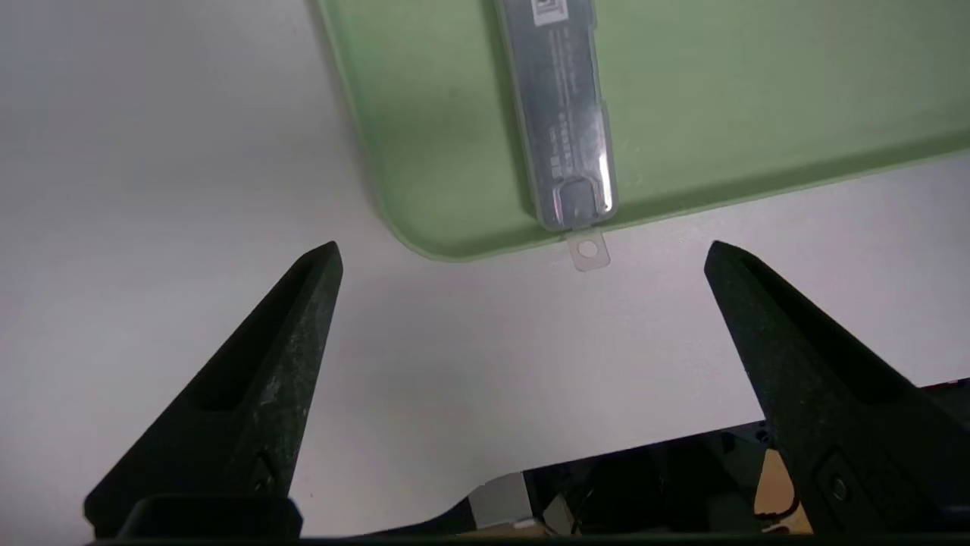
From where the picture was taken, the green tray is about 21.4 cm away.
